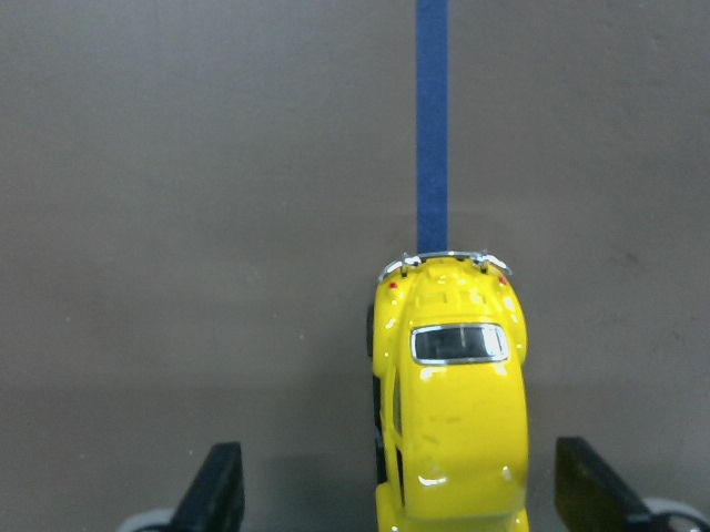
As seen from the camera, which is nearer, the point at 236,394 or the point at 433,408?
the point at 433,408

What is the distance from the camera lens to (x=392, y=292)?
0.504ft

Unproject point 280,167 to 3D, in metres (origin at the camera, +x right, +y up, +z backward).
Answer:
(-0.026, 0.031, -0.167)

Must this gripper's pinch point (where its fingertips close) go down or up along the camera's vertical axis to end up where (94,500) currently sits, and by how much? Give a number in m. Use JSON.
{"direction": "down", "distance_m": 0.023}

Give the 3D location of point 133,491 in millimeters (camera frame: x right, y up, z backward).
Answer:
(-79, -80, -178)

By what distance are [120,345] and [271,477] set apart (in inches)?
2.70

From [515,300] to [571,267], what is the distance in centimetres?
3.1

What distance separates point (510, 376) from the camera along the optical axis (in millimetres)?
141

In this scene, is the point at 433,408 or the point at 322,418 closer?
the point at 433,408

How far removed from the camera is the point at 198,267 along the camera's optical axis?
0.170 meters

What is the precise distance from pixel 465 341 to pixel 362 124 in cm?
7.6

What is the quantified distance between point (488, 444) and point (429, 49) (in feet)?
0.395

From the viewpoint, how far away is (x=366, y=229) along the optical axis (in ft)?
0.556

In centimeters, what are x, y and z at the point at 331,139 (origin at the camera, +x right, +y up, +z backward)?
(-1.0, 4.0, -16.6)

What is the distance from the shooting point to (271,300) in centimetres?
17.1

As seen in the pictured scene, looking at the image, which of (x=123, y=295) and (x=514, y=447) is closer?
(x=514, y=447)

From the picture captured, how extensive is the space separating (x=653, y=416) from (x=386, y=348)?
0.334 ft

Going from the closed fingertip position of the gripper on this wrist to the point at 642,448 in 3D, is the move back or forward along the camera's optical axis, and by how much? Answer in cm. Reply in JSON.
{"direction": "forward", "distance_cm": 1.9}

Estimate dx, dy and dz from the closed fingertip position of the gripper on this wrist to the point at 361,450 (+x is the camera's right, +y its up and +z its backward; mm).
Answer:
(-11, -5, -18)

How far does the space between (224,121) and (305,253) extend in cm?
5.0

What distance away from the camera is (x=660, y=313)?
0.173 meters

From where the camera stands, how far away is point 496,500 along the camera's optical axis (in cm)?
13.9

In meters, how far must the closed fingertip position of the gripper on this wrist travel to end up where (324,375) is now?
0.035

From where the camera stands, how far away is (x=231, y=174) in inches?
6.56

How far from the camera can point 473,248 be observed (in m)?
0.171
